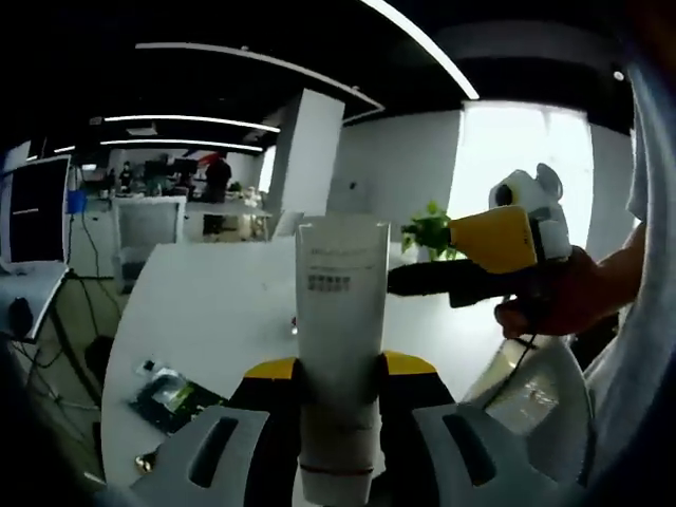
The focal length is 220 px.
Distance from camera: which is greater, the flat-ended white tube located at [340, 338] or the glossy white table located at [211, 306]?
Answer: the glossy white table
How big is the depth gap between pixel [156, 302] and pixel [345, 361]?
Answer: 33.5 centimetres
The leafy potted plant located at [428, 230] — depth?
Answer: 113.8 centimetres
Do you think pixel [360, 97] or pixel [280, 235] is closer to the camera?
Answer: pixel [280, 235]
What distance is pixel [186, 233] from the camera at?
Answer: 188.4 centimetres
Looking at this photo, what's the depth of pixel [296, 198]?
Answer: 296.7 centimetres
